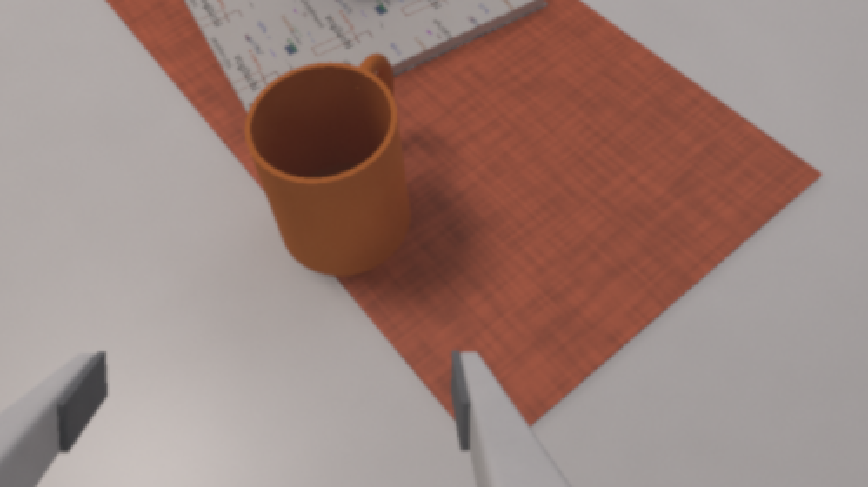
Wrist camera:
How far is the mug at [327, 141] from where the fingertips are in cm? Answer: About 36.5 centimetres
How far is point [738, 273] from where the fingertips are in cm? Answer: About 38.8 centimetres
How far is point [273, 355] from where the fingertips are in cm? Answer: About 32.8 centimetres
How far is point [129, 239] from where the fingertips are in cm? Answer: About 39.7 centimetres
